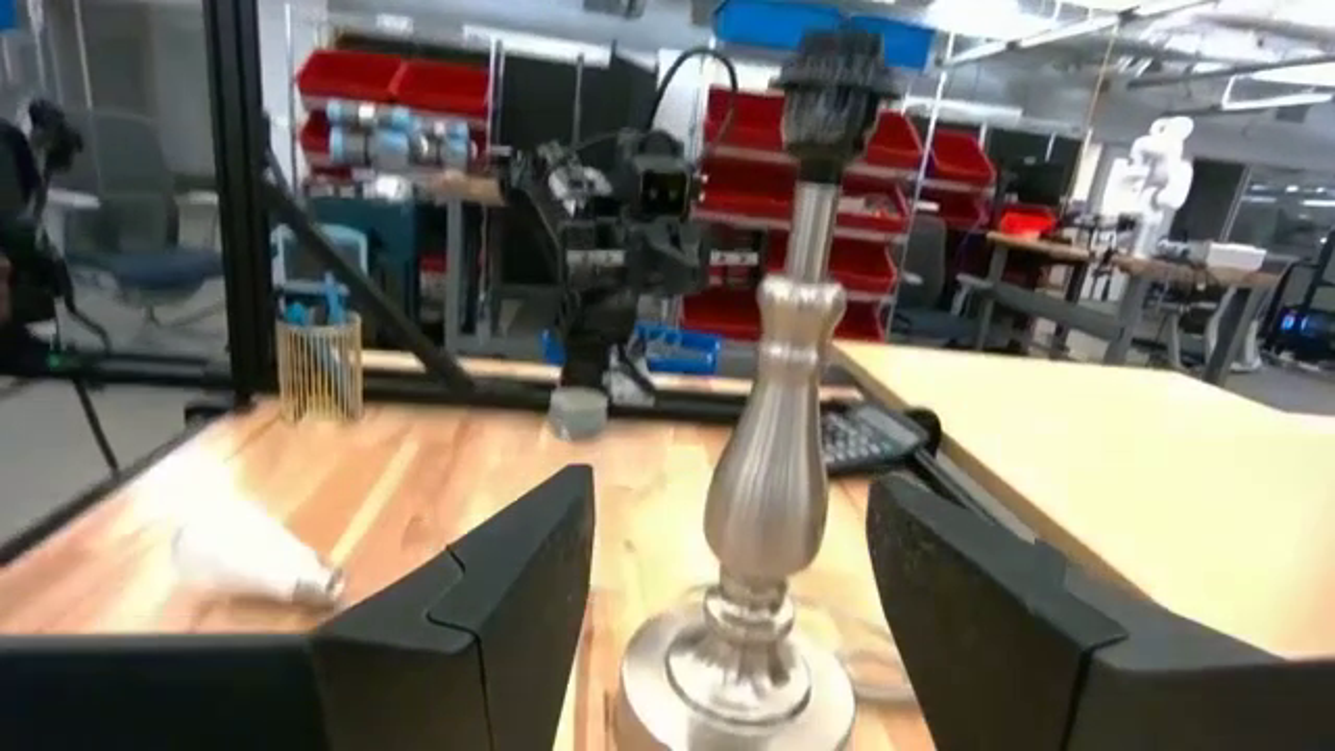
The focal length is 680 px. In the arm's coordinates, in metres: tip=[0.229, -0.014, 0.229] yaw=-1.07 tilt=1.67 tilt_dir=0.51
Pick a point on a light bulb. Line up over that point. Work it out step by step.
Light bulb: at (251, 562)
Going straight down, the gripper lands: below the picture
Error right in the picture ≈ -0.258 m
Error up in the picture ≈ 0.271 m
Picture right, in the arm's axes = (cos(yaw), sin(yaw)) = (cos(-1.07), sin(-1.07)) = (0.480, -0.877)
Picture up, in the arm's axes = (-sin(yaw), cos(yaw)) = (0.877, 0.480)
Move = error right * picture right + error up * picture up = -0.258 * (0.480, -0.877) + 0.271 * (0.877, 0.480) = (0.114, 0.356) m
Goal = tip + move = (0.229, -0.014) + (0.114, 0.356) = (0.343, 0.342) m
Distance to move = sqrt(0.114^2 + 0.356^2) = 0.374 m
Lined up before moving (within 0.02 m)? 0.374 >= 0.02, so no
